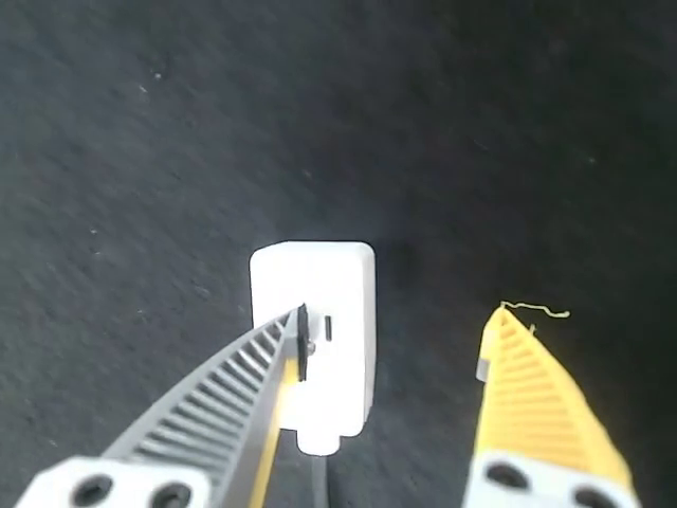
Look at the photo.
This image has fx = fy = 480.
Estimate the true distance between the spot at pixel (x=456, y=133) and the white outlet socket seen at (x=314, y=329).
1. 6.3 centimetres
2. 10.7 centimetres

1

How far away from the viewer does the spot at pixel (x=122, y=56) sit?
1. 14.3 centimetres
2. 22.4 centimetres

1

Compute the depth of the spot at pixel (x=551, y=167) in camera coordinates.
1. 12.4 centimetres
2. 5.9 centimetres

1

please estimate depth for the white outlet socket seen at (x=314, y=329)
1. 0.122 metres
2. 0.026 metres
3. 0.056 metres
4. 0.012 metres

1

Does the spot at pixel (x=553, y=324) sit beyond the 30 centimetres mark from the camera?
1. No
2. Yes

1

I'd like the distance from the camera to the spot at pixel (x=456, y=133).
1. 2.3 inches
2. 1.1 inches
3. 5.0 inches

3

